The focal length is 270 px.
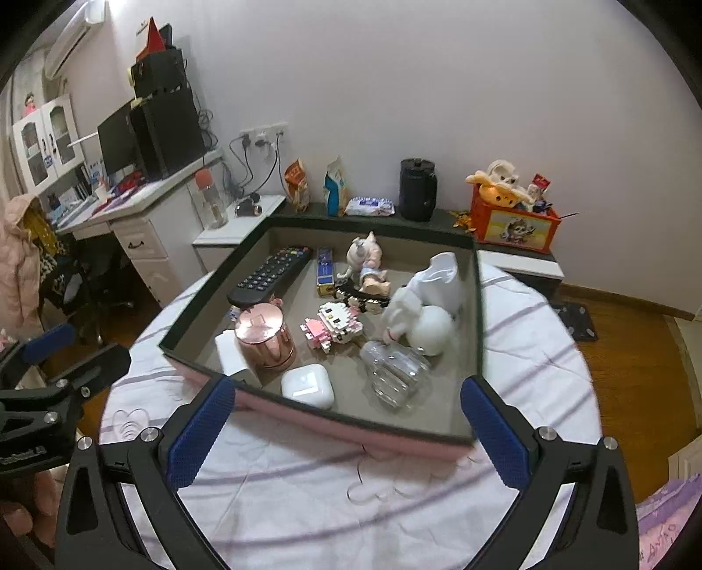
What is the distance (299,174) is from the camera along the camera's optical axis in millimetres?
1040

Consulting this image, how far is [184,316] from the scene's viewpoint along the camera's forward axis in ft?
0.796

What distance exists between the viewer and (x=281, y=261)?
32.8cm

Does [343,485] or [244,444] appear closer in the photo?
[343,485]

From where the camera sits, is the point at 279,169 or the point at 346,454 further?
the point at 279,169

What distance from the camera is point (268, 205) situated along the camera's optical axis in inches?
44.70

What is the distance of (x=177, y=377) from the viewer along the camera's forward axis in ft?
0.818

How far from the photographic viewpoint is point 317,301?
31.1cm

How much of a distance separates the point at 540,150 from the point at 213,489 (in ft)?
4.326

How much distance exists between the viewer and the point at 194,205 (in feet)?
3.221

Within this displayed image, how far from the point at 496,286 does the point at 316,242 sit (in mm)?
244

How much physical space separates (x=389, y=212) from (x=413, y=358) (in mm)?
916

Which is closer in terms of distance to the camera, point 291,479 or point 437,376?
point 291,479

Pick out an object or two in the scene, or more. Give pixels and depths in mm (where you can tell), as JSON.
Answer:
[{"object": "rose-gold round tin", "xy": [266, 338], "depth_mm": 216}, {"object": "piglet doll", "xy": [367, 263], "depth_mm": 294}, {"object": "white earbud case", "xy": [306, 386], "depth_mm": 213}, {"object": "black remote", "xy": [272, 274], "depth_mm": 301}, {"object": "clear glass bottle", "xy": [395, 371]}]

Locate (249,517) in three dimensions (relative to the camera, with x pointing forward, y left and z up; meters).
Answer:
(0.154, 0.077, -0.174)

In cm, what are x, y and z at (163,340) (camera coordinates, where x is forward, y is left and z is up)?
(21.7, 17.7, -3.9)

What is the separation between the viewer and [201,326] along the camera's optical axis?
0.878 ft

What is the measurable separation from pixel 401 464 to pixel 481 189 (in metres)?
0.896
